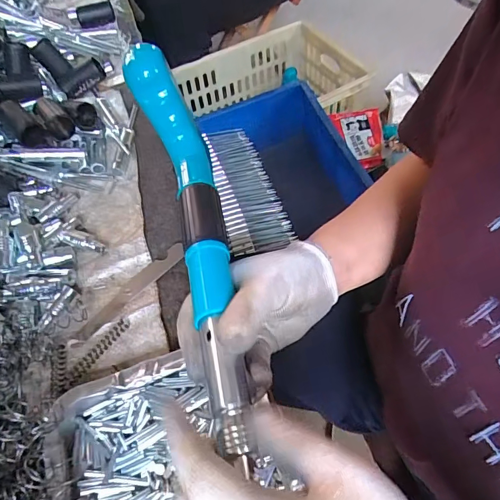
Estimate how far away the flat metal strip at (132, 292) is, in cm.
44.2
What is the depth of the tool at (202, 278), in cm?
29.0
